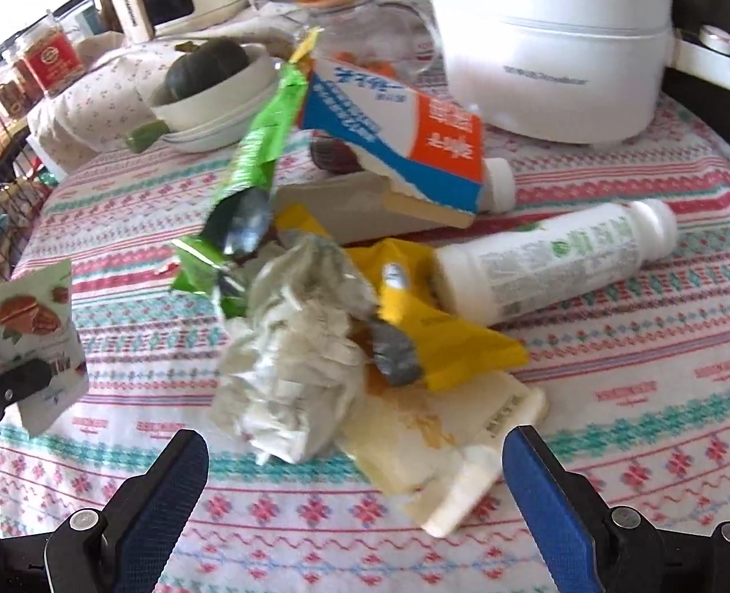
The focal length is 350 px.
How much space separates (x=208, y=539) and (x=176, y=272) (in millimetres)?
210

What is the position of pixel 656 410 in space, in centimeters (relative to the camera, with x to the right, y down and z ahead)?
(16.0, 6.0, 17.1)

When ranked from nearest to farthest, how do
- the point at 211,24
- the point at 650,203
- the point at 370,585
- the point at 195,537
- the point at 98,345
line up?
the point at 370,585, the point at 195,537, the point at 650,203, the point at 98,345, the point at 211,24

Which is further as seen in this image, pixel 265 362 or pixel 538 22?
pixel 538 22

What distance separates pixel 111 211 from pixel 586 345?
475mm

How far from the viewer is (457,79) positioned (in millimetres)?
308

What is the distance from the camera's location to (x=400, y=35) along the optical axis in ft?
1.134

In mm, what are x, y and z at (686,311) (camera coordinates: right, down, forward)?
(205, 7, 196)

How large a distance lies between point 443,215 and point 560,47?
15.6cm

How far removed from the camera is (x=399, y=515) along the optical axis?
174 millimetres

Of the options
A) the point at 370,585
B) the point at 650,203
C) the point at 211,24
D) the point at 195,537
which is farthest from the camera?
the point at 211,24

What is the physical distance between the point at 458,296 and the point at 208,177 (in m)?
0.303

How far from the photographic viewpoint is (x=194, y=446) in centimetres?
9.3

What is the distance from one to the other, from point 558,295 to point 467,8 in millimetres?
220

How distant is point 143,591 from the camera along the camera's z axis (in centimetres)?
5.6

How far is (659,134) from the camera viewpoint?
287 mm

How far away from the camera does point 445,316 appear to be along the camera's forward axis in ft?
0.585

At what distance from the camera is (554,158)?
0.294 meters

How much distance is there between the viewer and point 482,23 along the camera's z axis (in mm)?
238

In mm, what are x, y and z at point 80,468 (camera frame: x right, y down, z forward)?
(-202, 120, 212)

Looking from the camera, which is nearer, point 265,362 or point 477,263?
point 265,362

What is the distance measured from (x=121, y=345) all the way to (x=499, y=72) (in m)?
0.360

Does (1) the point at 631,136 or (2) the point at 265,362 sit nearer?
(2) the point at 265,362
